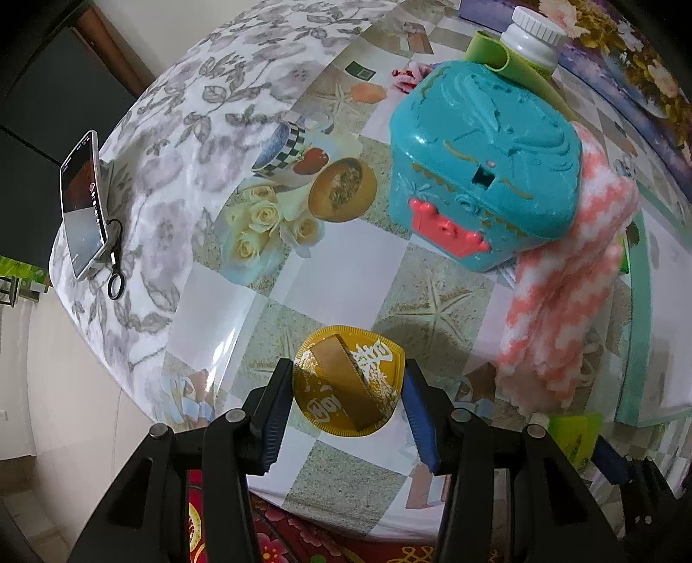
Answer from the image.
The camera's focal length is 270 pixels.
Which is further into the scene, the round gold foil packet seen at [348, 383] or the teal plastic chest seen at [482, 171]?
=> the round gold foil packet
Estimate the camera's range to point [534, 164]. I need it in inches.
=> approximately 2.7in
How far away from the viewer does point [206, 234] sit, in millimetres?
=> approximately 170mm
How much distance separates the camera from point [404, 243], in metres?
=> approximately 0.156m
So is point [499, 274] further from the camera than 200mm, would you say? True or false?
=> false
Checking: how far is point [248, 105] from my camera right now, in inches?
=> approximately 7.4in
